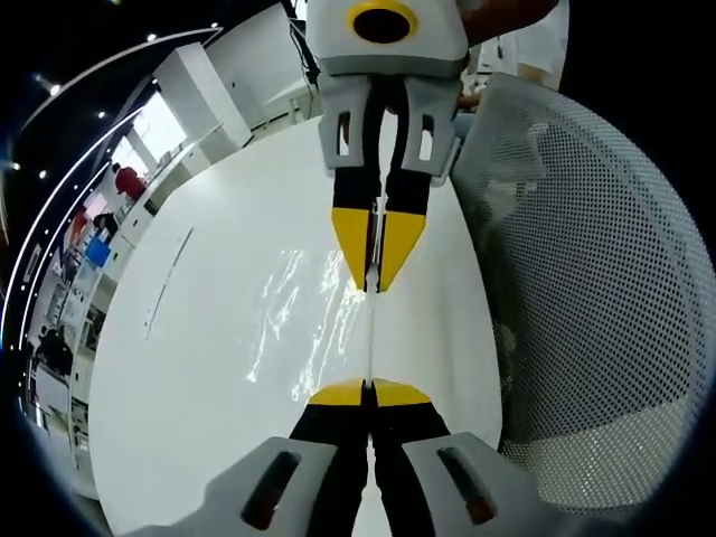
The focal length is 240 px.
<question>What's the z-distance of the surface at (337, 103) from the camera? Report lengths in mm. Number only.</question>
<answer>115</answer>
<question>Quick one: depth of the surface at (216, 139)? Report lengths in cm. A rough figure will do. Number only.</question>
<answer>267</answer>
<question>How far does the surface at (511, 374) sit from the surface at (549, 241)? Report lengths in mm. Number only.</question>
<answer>120</answer>
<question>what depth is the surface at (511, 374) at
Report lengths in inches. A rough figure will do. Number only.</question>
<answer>7</answer>
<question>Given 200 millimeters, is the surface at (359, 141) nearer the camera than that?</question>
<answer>yes</answer>
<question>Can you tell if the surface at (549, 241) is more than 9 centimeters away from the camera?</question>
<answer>yes</answer>
